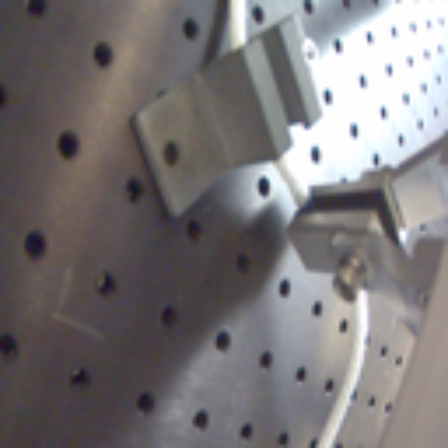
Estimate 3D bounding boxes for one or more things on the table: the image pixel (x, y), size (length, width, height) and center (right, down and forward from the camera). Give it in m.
- gray metal bracket: [239, 110], [0.056, 0.029, 0.028], [0.003, -0.027, 0.120] m

